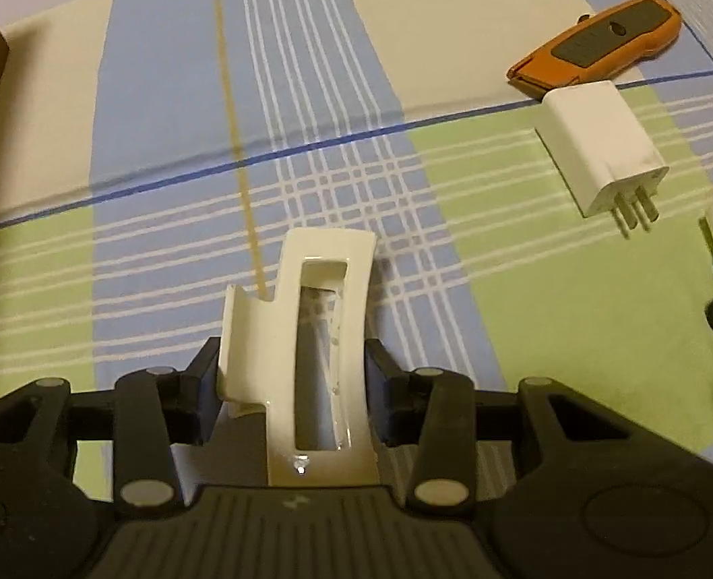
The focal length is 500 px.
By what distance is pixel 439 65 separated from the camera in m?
0.23

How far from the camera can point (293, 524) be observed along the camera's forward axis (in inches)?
2.33

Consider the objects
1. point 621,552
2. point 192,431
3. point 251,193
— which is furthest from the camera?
point 251,193

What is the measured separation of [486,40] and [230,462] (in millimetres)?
231

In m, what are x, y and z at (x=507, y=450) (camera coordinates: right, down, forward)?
(0.050, 0.054, 0.156)

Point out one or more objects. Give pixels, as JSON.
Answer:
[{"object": "cream hair clip", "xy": [308, 331]}]

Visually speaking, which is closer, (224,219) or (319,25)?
(224,219)

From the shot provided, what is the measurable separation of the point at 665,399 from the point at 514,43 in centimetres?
18.8

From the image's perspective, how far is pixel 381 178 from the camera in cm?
20.3

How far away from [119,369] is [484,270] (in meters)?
0.14

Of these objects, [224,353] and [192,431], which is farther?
[224,353]

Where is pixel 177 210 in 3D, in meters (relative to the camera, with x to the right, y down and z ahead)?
(-0.074, -0.032, 0.198)

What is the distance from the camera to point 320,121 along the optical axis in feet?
0.70

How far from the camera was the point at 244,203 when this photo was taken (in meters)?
0.20

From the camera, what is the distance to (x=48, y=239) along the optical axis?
0.19m

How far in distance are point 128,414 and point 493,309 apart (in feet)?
0.45

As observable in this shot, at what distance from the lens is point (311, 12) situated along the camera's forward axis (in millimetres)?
243

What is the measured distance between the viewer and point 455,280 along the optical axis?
187 millimetres
